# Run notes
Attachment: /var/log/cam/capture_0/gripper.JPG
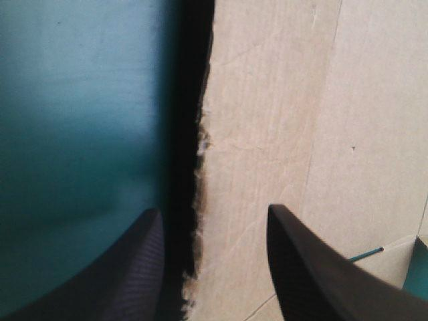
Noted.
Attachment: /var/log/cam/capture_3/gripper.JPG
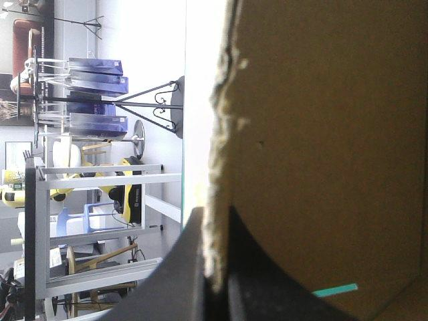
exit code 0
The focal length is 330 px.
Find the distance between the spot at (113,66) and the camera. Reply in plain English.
Somewhere near 306.1 centimetres.
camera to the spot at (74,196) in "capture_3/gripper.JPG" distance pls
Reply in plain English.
Depth: 452.4 centimetres.
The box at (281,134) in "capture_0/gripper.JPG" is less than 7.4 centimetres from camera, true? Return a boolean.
false
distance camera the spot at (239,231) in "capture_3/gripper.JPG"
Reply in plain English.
The spot at (239,231) in "capture_3/gripper.JPG" sits about 9.6 centimetres away.
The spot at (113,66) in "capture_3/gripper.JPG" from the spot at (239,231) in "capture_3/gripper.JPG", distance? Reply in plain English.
Somewhere around 318.8 centimetres.
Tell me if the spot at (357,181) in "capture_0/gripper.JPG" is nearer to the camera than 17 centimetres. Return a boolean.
false
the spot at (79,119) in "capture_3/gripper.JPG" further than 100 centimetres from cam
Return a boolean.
true
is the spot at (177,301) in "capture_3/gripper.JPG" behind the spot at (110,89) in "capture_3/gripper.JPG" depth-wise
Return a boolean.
false
